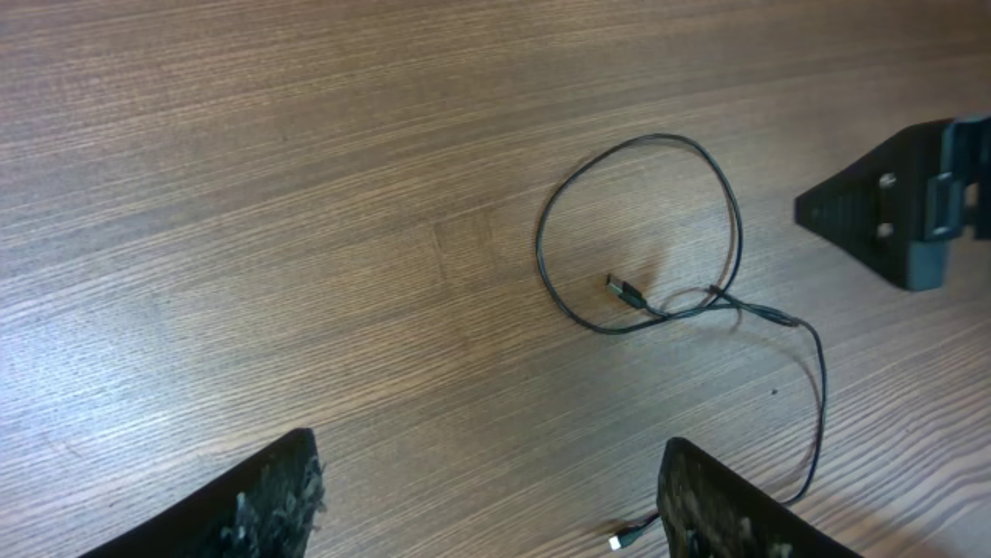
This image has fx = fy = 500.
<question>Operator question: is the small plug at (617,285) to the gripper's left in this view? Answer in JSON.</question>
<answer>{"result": false}</answer>
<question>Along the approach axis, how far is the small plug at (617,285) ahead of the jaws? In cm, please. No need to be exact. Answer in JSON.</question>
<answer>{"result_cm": 25}</answer>
